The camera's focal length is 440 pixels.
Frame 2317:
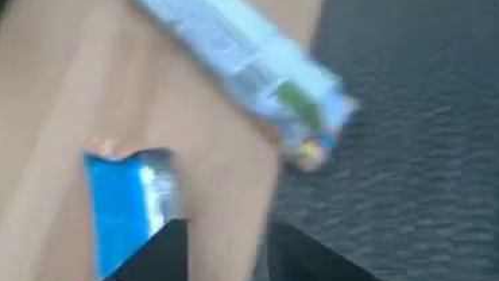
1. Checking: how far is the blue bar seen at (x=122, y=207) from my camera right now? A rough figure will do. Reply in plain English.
Relative to the camera, the blue bar seen at (x=122, y=207) sits at a depth of 162 millimetres.
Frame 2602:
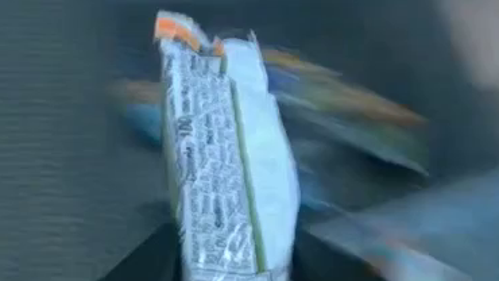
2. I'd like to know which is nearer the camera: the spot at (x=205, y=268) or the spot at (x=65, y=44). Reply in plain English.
In the depth comparison of the spot at (x=205, y=268) and the spot at (x=65, y=44), the closer one is the spot at (x=205, y=268).
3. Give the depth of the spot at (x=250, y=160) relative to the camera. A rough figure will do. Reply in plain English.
The spot at (x=250, y=160) has a depth from the camera of 101 millimetres.
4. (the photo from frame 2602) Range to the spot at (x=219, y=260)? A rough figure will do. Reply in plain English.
The spot at (x=219, y=260) appears at a camera distance of 84 millimetres.
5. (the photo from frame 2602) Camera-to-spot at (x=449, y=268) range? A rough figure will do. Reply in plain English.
The spot at (x=449, y=268) appears at a camera distance of 249 millimetres.
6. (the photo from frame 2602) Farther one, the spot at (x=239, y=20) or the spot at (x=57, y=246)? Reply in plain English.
Comparing the spot at (x=57, y=246) and the spot at (x=239, y=20), the more distant object is the spot at (x=239, y=20).
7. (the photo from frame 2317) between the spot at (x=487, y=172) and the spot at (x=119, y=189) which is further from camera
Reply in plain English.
When the spot at (x=487, y=172) and the spot at (x=119, y=189) are compared by camera distance, the farther is the spot at (x=487, y=172).
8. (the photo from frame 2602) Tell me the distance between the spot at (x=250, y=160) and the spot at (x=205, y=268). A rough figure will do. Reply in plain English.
Taking depth into account, the spot at (x=250, y=160) and the spot at (x=205, y=268) are 28 millimetres apart.
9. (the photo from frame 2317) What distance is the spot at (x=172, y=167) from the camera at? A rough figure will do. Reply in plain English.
The distance between the camera and the spot at (x=172, y=167) comes out to 181 millimetres.
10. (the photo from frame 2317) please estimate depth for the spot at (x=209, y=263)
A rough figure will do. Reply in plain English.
Relative to the camera, the spot at (x=209, y=263) sits at a depth of 167 millimetres.
